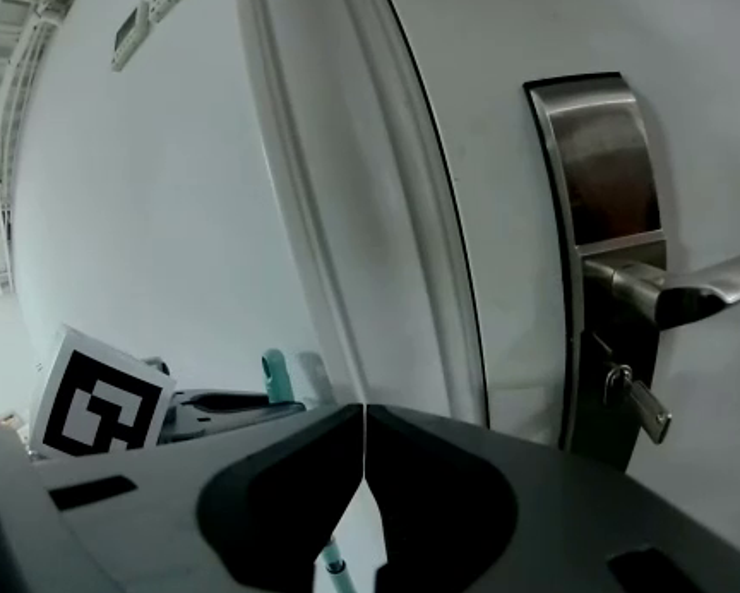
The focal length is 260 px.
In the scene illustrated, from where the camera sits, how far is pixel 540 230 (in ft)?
0.442

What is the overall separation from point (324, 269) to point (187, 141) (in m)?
0.201

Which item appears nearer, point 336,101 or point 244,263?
point 336,101

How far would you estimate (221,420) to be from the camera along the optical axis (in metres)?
0.159

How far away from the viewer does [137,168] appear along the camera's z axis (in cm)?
23.4

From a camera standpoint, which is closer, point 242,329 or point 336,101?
point 336,101

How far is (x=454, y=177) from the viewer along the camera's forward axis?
140mm

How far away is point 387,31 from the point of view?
0.118m

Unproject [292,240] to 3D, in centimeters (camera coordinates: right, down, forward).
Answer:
(-5.2, -3.6, 16.4)

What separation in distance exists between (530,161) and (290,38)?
0.586 feet

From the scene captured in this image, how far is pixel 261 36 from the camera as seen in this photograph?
0.124 metres

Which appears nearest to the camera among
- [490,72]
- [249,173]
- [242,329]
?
[490,72]

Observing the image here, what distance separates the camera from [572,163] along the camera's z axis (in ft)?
0.365

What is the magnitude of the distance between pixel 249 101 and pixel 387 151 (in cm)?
13.2

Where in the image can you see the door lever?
[689, 278]

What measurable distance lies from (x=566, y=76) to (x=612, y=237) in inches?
3.91

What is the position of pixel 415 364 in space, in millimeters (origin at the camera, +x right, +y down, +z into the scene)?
(32, 48, 181)

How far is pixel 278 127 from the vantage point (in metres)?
0.143
